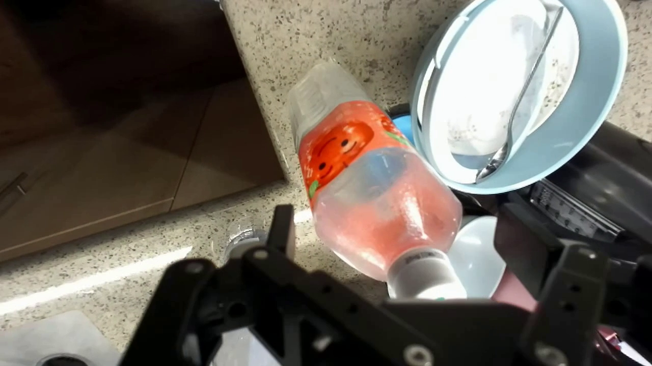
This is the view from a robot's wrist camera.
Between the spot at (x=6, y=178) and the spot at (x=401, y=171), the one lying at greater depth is the spot at (x=6, y=178).
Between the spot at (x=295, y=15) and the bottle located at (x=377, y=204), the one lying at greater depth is the spot at (x=295, y=15).
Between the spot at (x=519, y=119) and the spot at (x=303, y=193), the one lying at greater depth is the spot at (x=303, y=193).
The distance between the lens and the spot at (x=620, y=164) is 16 in.
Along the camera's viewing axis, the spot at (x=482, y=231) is 18 in out.
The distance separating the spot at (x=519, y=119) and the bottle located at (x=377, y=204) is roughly 12 in.
